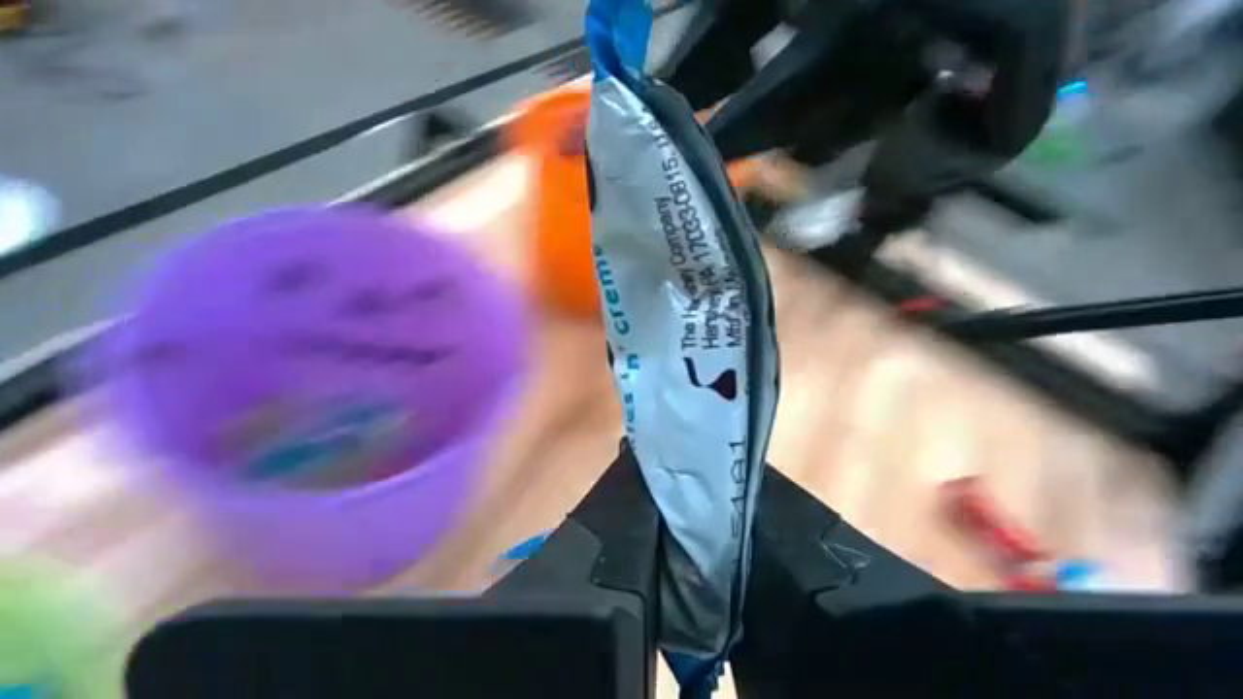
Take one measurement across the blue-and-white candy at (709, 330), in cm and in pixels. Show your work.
True size ~ 2.2 cm
Endpoints: (611, 347), (773, 320)
Size in pixels = sqrt((773 - 611)**2 + (347 - 320)**2) = 164 px
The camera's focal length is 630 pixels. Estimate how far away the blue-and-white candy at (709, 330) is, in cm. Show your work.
Distance = focal length * true size / size in pixels = 630 * 2.2 / 164 = 8.5 cm
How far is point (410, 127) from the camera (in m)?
2.13
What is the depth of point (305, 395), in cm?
38.5
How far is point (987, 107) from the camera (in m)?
0.20
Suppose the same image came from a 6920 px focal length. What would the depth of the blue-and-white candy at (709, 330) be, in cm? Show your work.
Distance = focal length * true size / size in pixels = 6920 * 2.2 / 164 = 92.8 cm
